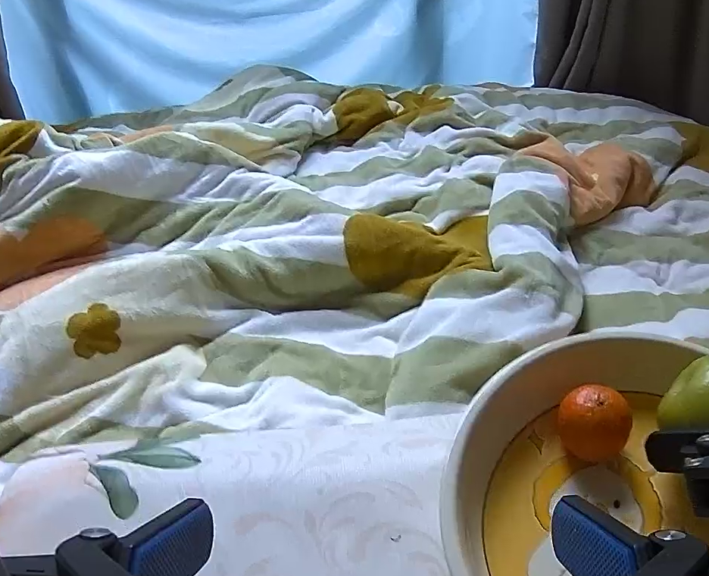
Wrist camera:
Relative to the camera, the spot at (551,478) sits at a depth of 0.227 m.
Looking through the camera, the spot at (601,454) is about 0.221 m away.
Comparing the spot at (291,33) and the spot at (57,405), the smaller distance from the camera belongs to the spot at (57,405).
